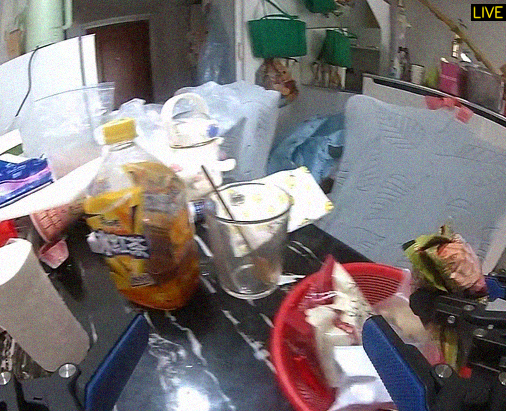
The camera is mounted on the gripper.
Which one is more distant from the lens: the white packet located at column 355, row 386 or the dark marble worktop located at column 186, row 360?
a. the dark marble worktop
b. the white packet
a

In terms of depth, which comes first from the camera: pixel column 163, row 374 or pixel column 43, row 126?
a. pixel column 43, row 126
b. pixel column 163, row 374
b

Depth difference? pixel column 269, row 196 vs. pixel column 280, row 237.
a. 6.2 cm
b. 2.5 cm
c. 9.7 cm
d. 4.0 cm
d

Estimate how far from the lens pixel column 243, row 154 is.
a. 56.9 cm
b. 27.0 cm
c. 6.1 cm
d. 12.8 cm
a

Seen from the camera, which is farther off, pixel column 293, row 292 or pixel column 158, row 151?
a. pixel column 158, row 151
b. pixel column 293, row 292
a

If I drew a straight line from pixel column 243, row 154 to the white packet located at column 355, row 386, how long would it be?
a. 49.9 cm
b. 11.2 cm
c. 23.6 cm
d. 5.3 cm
a

